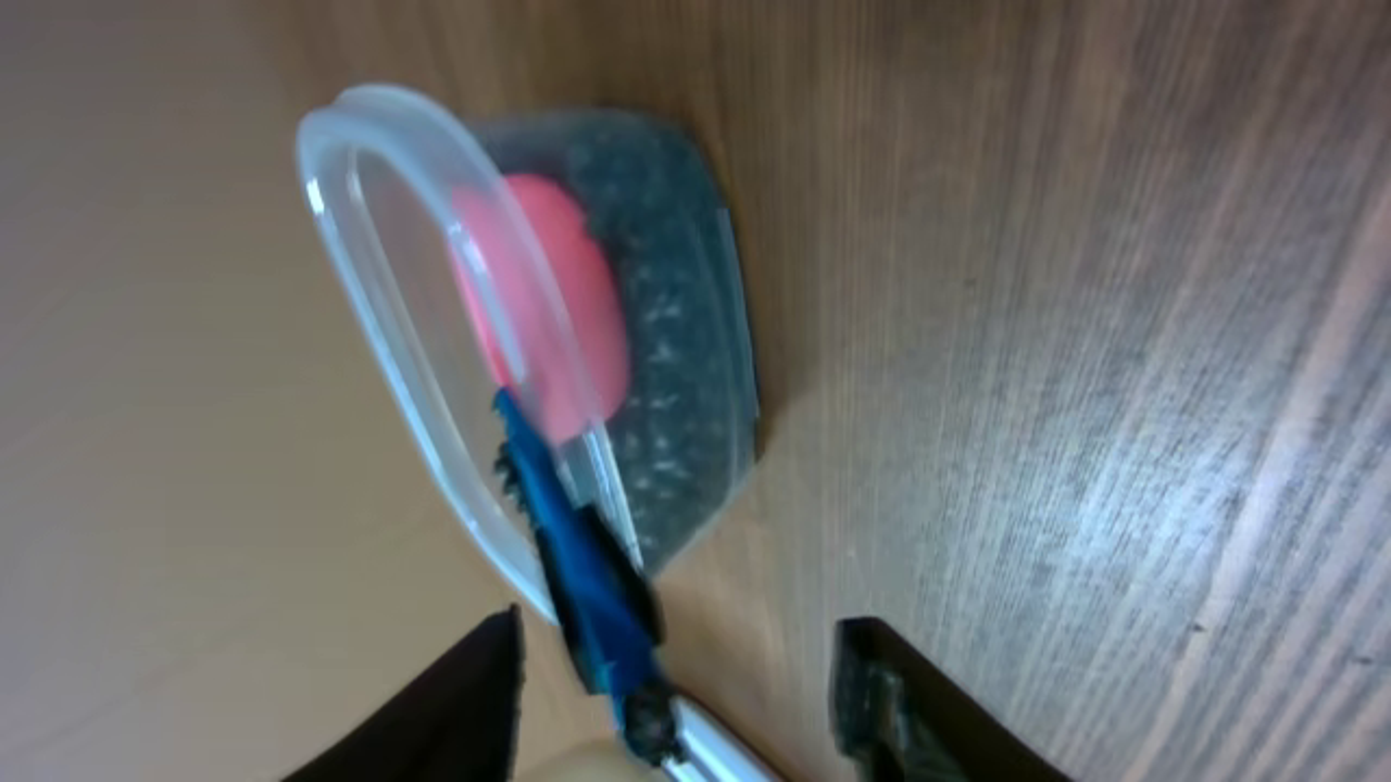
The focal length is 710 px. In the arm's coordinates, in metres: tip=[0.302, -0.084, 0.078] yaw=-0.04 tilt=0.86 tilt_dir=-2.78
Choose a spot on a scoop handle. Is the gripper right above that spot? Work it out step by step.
Scoop handle: pixel (570, 552)
Going straight down, the gripper lands at: (1020, 359)
Offset right in the picture ≈ -0.024 m
Offset up in the picture ≈ 0.000 m
Picture right, in the arm's axes = (cos(yaw), sin(yaw)) = (cos(-0.04), sin(-0.04)) = (0.999, -0.040)
Picture up, in the arm's axes = (-sin(yaw), cos(yaw)) = (0.040, 0.999)
Move = offset right × picture right + offset up × picture up = -0.024 × (0.999, -0.040) + 0.000 × (0.040, 0.999) = (-0.024, 0.001) m
New position = tip + move = (0.302, -0.084) + (-0.024, 0.001) = (0.278, -0.083) m
Length of the move = √((-0.024)² + 0.001²) = 0.024 m
Lined up (within 0.02 m)? 0.024 ≥ 0.02, so no
